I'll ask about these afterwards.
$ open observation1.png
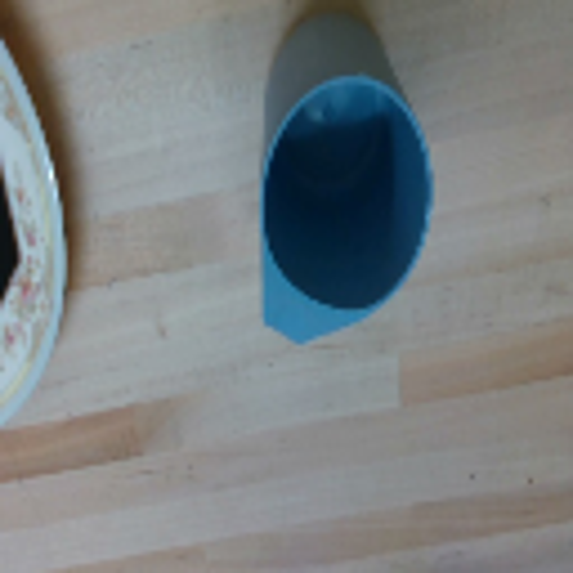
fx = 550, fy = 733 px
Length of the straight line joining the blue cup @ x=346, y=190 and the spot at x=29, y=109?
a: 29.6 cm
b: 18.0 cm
b: 18.0 cm
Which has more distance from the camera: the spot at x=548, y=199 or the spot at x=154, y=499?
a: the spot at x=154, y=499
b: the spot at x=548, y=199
a: the spot at x=154, y=499
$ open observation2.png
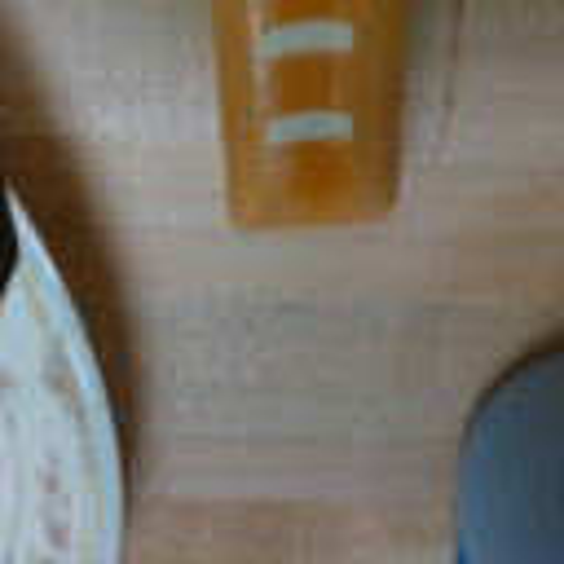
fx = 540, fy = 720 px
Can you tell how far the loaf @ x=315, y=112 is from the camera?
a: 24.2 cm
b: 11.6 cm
b: 11.6 cm
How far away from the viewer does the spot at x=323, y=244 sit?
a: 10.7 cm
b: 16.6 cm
b: 16.6 cm
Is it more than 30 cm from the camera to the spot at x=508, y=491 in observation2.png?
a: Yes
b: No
b: No
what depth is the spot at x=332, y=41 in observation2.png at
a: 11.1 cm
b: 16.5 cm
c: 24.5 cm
a: 11.1 cm
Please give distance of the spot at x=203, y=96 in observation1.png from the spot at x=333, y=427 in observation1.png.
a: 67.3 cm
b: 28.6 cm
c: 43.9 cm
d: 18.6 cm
d: 18.6 cm
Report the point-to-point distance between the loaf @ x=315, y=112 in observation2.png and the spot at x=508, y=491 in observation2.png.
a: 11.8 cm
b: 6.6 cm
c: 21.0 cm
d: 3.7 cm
a: 11.8 cm
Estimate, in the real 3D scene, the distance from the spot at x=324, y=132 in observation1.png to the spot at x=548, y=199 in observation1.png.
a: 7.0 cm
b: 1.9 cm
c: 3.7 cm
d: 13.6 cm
d: 13.6 cm
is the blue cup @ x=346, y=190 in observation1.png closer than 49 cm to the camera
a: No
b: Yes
b: Yes
